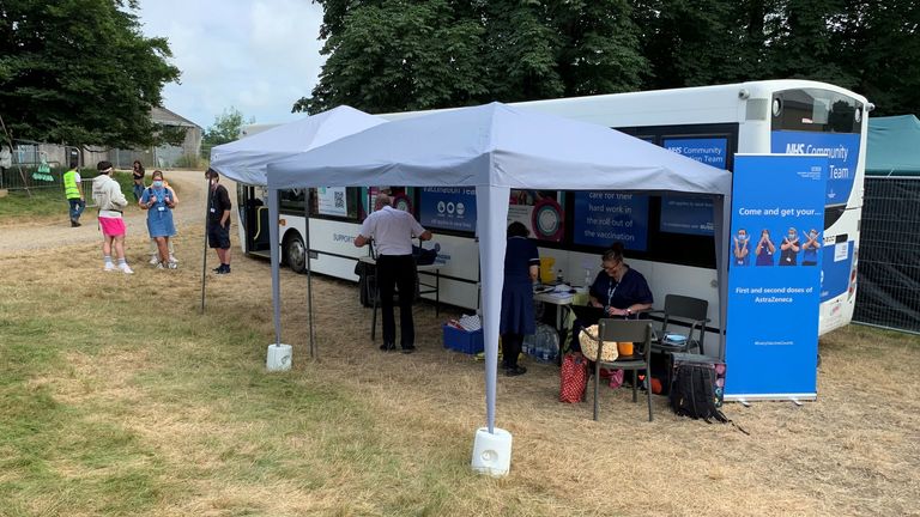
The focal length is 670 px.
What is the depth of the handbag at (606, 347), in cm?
516.0
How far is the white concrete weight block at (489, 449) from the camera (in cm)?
397.3
